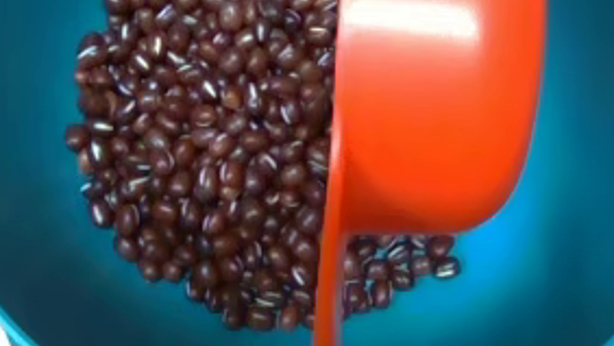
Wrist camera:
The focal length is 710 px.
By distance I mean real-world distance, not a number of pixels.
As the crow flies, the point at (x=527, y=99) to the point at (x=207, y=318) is four inches.
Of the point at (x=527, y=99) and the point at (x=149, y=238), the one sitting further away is the point at (x=149, y=238).
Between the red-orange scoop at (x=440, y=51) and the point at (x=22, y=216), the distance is four inches.
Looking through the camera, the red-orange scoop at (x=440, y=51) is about four inches away.
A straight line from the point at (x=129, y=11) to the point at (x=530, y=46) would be five inches long.
